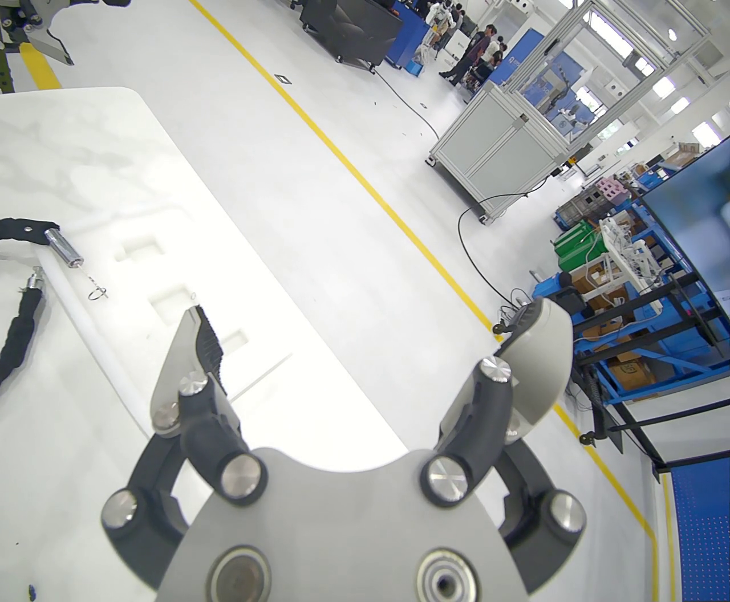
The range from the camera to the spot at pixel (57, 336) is 30 centimetres.
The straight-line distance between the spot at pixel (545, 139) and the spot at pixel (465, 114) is 74 centimetres.
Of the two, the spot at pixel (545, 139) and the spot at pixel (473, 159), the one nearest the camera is the spot at pixel (545, 139).
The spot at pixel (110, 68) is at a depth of 136 centimetres.
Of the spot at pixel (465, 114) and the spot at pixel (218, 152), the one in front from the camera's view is the spot at pixel (218, 152).
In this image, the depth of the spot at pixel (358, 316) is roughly 134 centimetres.
